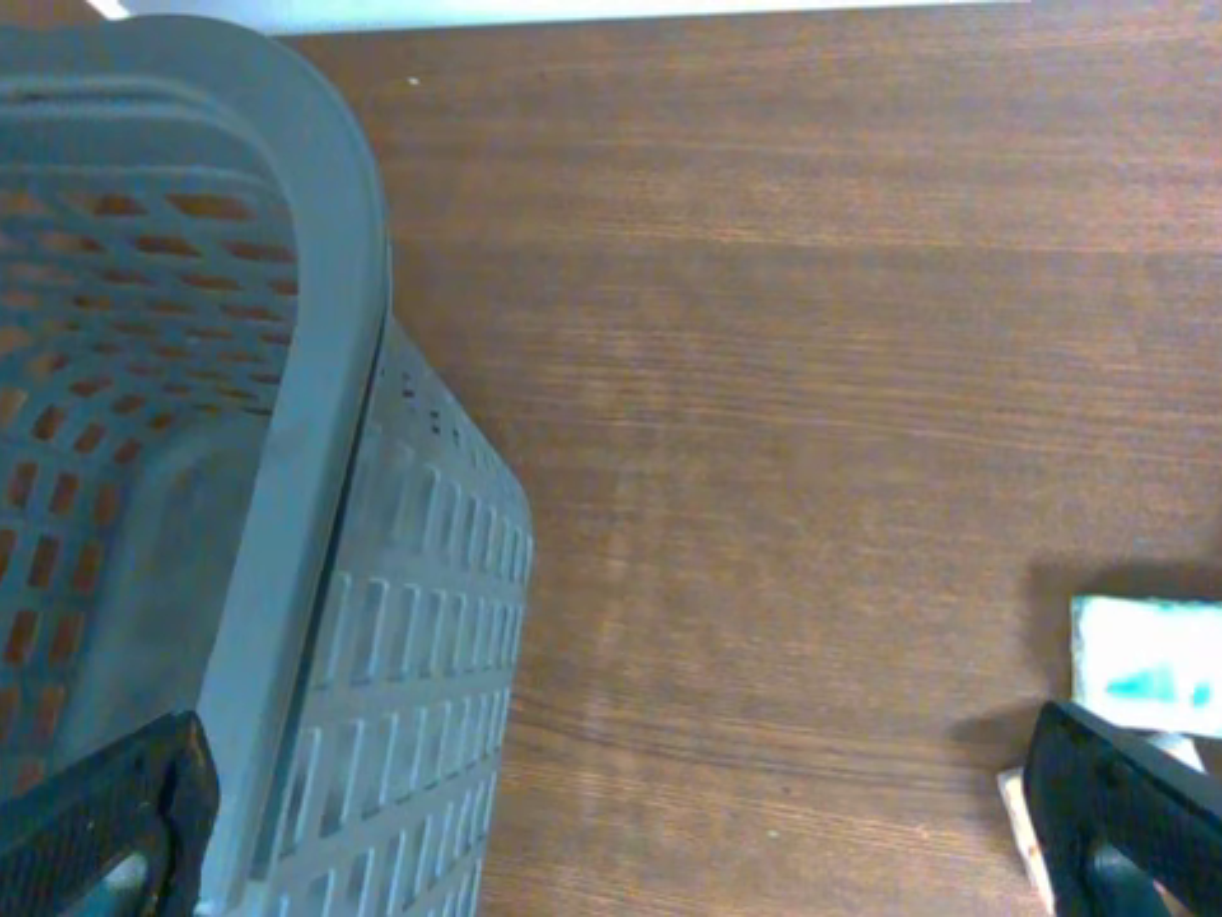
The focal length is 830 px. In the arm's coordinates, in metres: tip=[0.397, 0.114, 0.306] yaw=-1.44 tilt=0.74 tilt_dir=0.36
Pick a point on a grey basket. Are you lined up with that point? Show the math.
Grey basket: pixel (143, 459)
Where the gripper would land if lowered straight down: (759, 698)
Offset right in the picture ~ -0.318 m
Offset up in the picture ~ 0.120 m
Picture right, in the arm's axes = (cos(yaw), sin(yaw)) = (cos(-1.44), sin(-1.44)) = (0.130, -0.991)
Picture up, in the arm's axes = (-sin(yaw), cos(yaw)) = (0.991, 0.130)
Move = offset right * picture right + offset up * picture up = -0.318 * (0.130, -0.991) + 0.120 * (0.991, 0.130) = (0.078, 0.331) m
Target = tip + move = (0.397, 0.114) + (0.078, 0.331) = (0.475, 0.445) m
Distance to move = sqrt(0.078**2 + 0.331**2) = 0.340 m
Lined up (within 0.02 m)? 0.340 >= 0.02, so no
